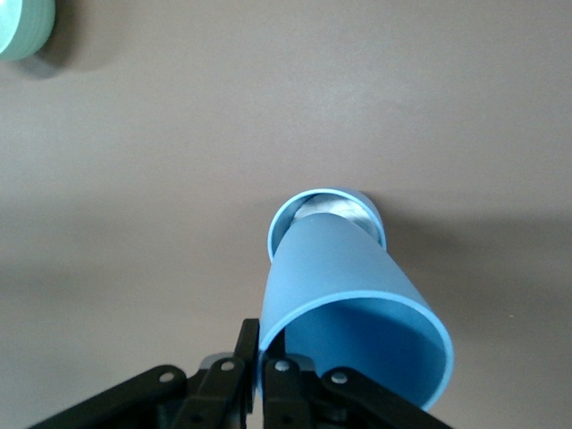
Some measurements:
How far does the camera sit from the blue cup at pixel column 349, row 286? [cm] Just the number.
12.7
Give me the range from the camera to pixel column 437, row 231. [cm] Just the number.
30.4
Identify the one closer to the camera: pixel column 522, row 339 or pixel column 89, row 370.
pixel column 522, row 339
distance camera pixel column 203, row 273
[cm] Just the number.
38.4
